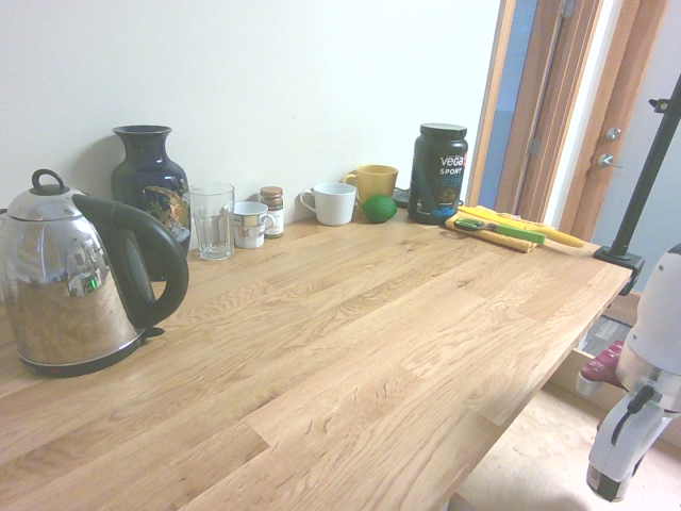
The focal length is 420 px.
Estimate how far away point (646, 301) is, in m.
0.44
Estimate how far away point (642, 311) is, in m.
0.44
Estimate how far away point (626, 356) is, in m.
0.47
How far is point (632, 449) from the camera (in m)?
0.42
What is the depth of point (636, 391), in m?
0.46
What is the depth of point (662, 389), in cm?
43.5
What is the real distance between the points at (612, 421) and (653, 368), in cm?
7.0
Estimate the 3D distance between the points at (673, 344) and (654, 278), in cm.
6.7
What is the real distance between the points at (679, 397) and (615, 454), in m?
0.09
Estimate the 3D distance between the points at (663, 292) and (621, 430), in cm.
14.6
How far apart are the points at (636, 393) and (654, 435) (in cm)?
7.0
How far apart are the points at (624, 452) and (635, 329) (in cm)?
13.1
